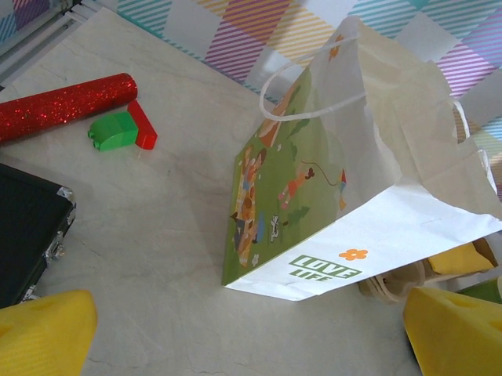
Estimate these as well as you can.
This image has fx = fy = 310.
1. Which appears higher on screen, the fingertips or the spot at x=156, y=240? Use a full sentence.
The spot at x=156, y=240 is higher in the photo.
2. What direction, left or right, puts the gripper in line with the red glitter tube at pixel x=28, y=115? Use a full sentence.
Measured against the claw, the red glitter tube at pixel x=28, y=115 lies left.
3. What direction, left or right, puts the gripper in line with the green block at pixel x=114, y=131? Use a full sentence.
Measured against the claw, the green block at pixel x=114, y=131 lies left.
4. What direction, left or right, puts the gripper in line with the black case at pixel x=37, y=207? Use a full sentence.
Measured against the claw, the black case at pixel x=37, y=207 lies left.
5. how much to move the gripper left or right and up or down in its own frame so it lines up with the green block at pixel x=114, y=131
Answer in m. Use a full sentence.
Aligning the claw with the green block at pixel x=114, y=131 in the tool frame takes 0.165 meters to the left and 0.031 meters down.
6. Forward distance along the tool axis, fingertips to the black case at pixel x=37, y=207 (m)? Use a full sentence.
The along-axis distance from the fingertips to the black case at pixel x=37, y=207 works out to 0.166 meters.
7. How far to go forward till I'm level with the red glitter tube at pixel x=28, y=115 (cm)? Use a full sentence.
Counting only the direction the gripper points, the red glitter tube at pixel x=28, y=115 is ahead of the jaw tips by 26.8 centimeters.
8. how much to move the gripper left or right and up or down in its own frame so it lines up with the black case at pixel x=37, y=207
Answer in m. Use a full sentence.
The alignment correction needed for the black case at pixel x=37, y=207 in the tool frame is 0.184 meters to the left and 0.059 meters down.
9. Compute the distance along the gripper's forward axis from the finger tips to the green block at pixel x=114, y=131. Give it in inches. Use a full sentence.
For the fingertips to be even with the green block at pixel x=114, y=131, the arm must advance 12.2 inches.
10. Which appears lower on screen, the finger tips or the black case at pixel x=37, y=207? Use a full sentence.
The finger tips are lower in the frame.
